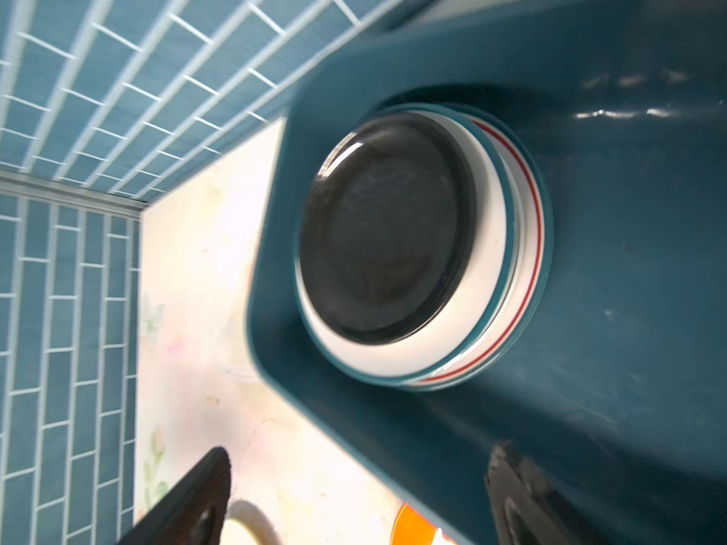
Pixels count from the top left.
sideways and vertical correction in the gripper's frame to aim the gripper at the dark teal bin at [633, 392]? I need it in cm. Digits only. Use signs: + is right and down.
15.6, 3.8
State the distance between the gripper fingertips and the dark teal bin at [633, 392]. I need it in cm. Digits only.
17.3
